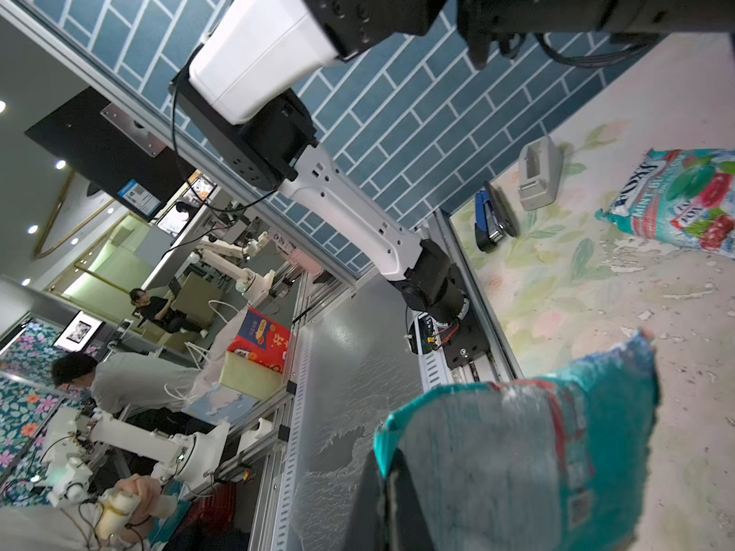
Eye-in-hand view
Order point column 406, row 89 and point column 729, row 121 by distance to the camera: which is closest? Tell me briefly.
That would be point column 729, row 121.
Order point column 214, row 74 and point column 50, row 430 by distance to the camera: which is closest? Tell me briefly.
That would be point column 214, row 74.
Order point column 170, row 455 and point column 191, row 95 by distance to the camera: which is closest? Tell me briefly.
That would be point column 191, row 95.
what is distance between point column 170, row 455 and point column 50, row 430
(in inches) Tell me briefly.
That's roughly 9.8 in.
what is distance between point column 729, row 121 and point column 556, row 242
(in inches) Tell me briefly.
Roughly 9.1 in.
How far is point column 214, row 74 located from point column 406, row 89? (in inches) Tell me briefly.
The distance is about 18.0 in.
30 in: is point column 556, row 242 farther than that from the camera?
Nope
